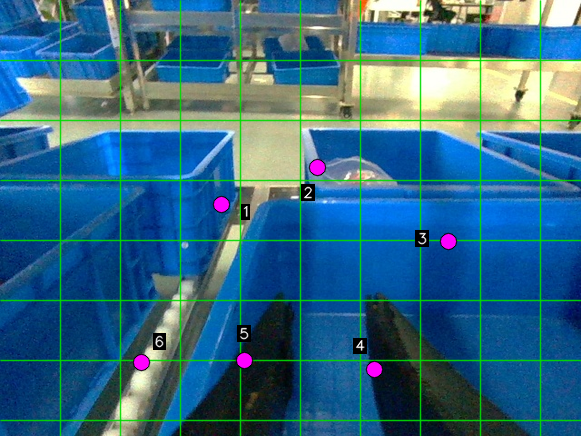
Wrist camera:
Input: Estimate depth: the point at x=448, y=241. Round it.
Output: ~44 centimeters.
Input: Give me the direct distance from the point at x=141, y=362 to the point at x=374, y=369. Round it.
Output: ~43 centimeters.
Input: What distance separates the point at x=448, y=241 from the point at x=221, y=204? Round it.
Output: ~46 centimeters.
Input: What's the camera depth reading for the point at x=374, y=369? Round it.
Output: ~9 centimeters.
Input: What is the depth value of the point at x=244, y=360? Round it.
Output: ~7 centimeters.
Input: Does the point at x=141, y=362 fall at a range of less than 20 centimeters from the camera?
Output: No.
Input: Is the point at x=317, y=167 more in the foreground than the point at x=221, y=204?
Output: Yes.
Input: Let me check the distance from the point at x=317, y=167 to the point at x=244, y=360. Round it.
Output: ~51 centimeters.
